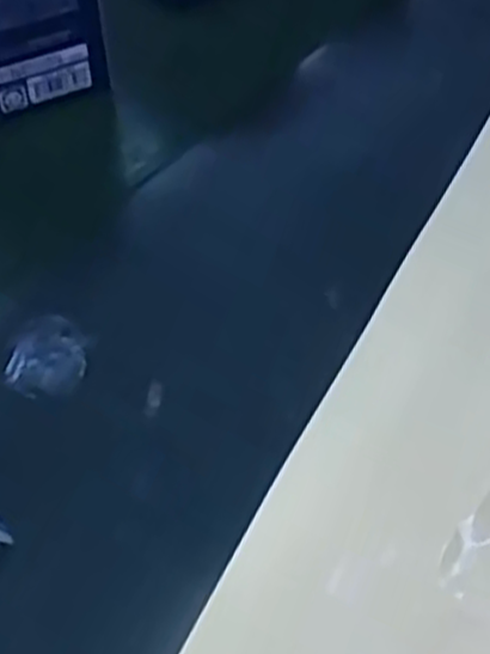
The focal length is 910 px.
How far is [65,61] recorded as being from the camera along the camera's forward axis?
387 mm

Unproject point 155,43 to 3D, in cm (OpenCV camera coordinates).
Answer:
(-4.6, -14.9, 47.8)

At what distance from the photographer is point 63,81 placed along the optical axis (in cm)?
39.4

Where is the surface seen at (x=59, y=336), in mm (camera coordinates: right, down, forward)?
(-62, 3, 311)

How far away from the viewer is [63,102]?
0.403 m

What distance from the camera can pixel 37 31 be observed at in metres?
0.372

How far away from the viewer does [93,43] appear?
38.9 cm

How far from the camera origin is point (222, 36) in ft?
1.580

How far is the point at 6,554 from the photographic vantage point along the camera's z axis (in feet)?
0.870

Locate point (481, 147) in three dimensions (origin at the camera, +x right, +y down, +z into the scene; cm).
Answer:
(11.1, -8.4, 41.6)

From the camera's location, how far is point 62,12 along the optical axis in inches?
14.52

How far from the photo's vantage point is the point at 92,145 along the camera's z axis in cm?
42.9
